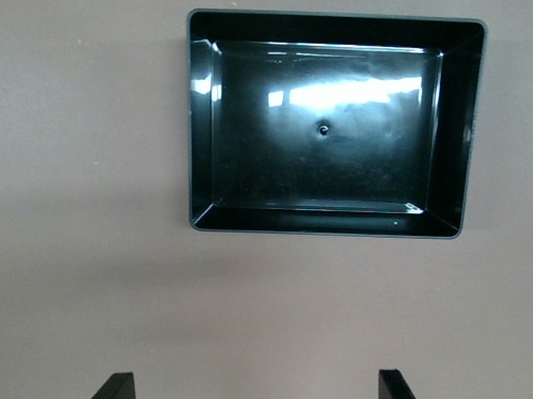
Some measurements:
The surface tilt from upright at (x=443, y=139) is 7 degrees.
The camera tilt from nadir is 9 degrees.
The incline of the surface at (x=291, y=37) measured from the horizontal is 79 degrees.
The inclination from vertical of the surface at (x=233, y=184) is 90 degrees.
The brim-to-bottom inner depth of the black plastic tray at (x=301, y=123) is 0.081 meters.
